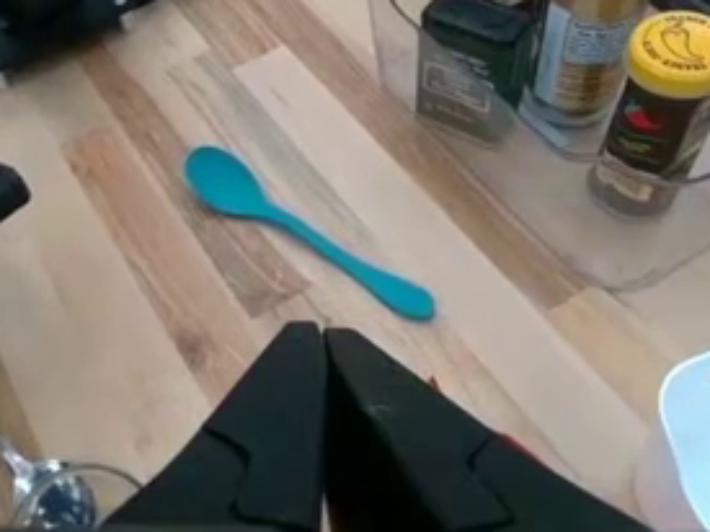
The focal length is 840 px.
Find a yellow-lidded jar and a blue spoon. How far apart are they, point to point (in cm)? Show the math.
Yellow-lidded jar: at (685, 45), depth ≈ 39.7 cm
Blue spoon: at (225, 184), depth ≈ 51.9 cm
Difference across the image ≈ 23.0 cm
Depth difference = 51.9 - 39.7 = 12.2 cm
Total distance = sqrt(difference across the image^2 + depth difference^2) = sqrt(23.0^2 + 12.2^2) = 26.0 cm
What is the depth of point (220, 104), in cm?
57.4
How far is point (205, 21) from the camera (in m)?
0.63
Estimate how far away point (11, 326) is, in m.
0.48
